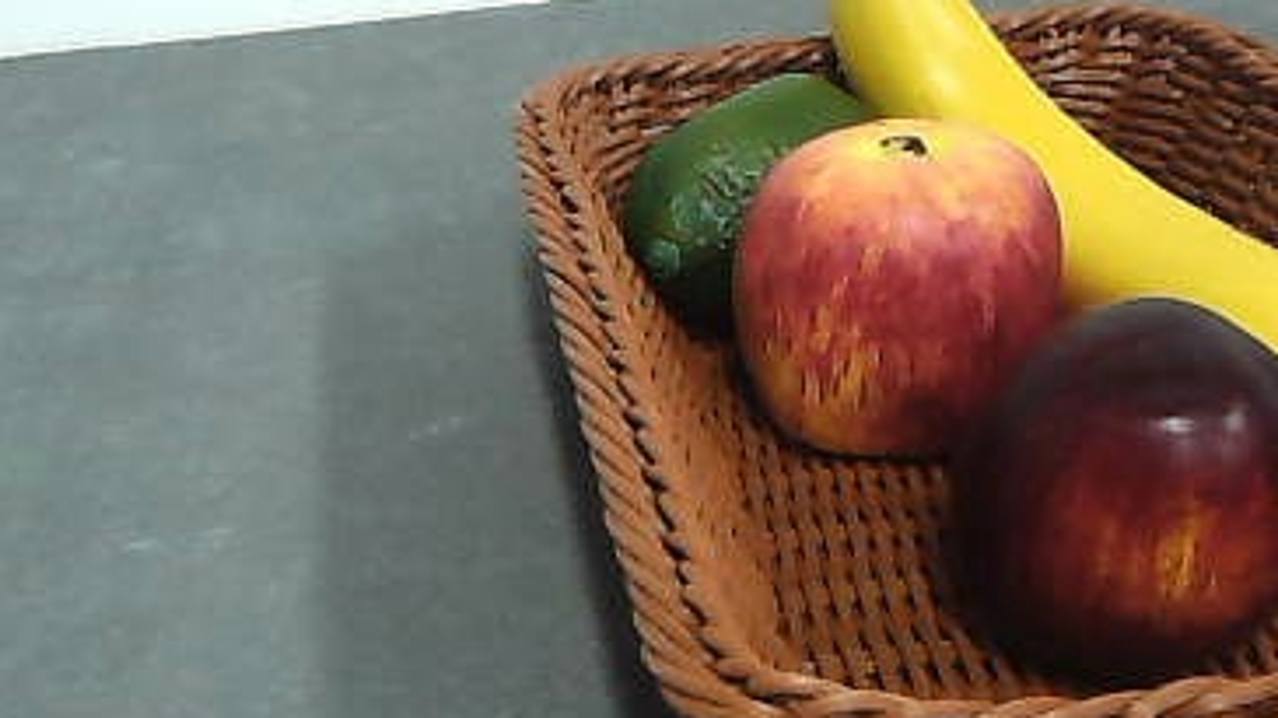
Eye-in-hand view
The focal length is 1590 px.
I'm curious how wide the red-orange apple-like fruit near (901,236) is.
Approximately 66 millimeters.
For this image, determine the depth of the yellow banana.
Approximately 399 millimeters.
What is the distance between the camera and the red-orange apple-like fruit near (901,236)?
Approximately 321 millimeters.
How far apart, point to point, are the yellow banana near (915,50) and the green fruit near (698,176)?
Approximately 65 millimeters.
